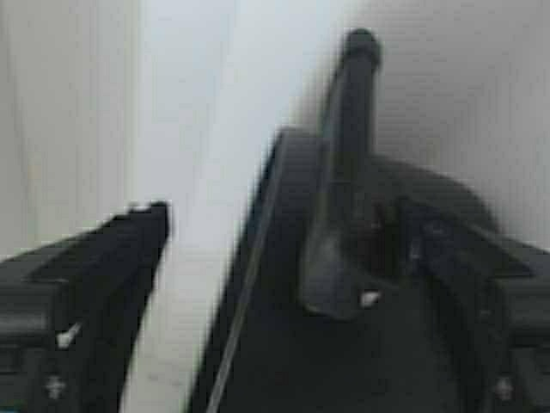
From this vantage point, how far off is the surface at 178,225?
44.9 centimetres
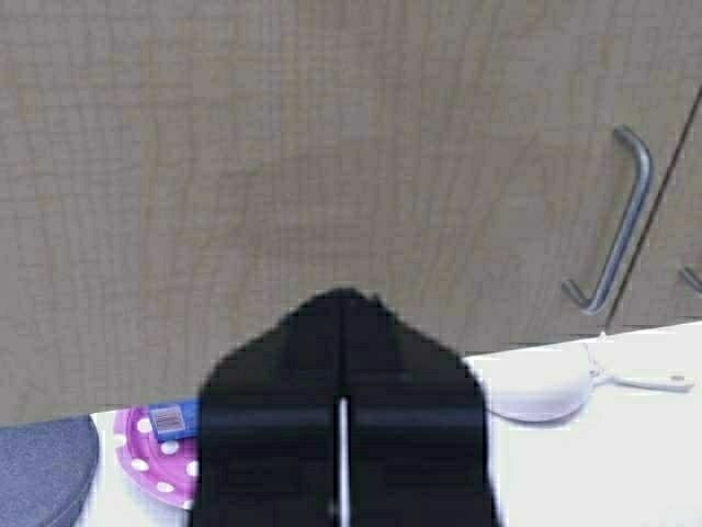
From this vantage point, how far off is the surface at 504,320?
40.6 centimetres
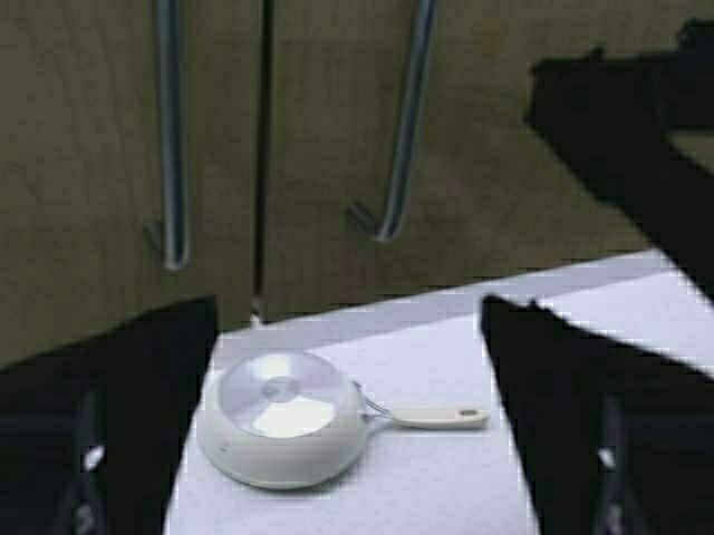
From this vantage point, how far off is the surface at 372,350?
75.8 centimetres
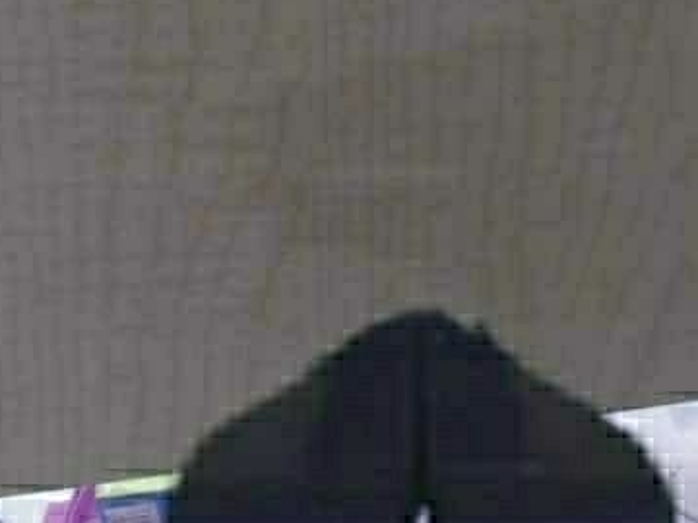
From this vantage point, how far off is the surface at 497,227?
36.9 centimetres
